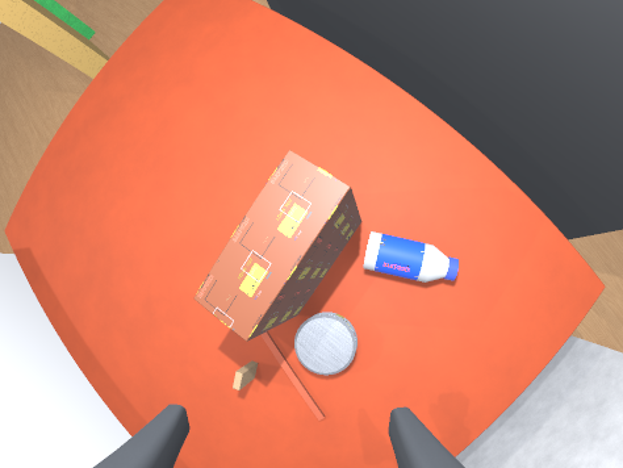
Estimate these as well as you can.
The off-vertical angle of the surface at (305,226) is 90 degrees.
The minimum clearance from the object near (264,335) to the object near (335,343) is 3 cm.
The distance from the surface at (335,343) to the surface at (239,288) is 20 cm.
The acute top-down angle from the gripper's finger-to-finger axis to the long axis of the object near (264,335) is 56 degrees.
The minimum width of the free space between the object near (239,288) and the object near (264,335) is 4 cm.
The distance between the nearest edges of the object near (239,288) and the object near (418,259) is 2 cm.
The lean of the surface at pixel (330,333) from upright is 90 degrees.
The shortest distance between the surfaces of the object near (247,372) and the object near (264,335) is 3 cm.
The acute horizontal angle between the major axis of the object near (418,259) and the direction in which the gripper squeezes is 13 degrees.
